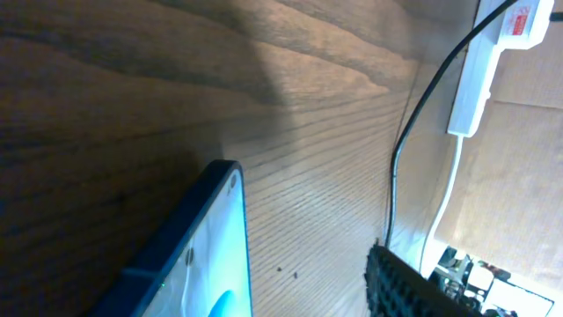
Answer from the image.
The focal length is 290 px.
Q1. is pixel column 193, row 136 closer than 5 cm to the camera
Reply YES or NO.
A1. NO

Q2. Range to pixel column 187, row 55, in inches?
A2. 3.0 in

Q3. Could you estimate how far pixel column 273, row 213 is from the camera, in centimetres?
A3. 12.6 cm

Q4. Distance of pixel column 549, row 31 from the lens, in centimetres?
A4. 56.5 cm

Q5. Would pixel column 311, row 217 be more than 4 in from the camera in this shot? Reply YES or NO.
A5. YES

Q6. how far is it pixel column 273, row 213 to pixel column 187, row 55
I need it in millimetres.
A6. 75 mm

